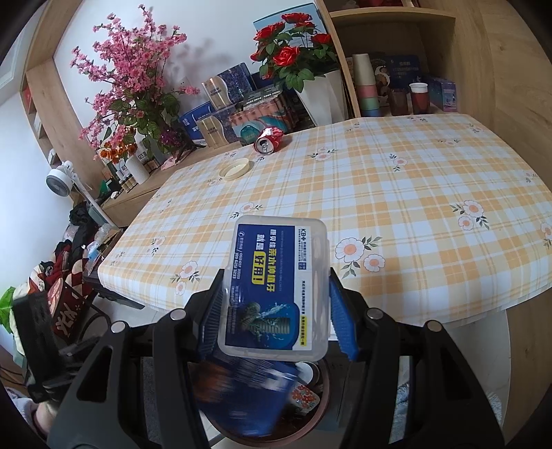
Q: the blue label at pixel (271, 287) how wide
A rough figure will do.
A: 39 millimetres
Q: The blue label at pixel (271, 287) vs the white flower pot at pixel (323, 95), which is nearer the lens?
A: The blue label
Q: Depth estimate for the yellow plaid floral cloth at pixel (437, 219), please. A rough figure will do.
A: 236 millimetres
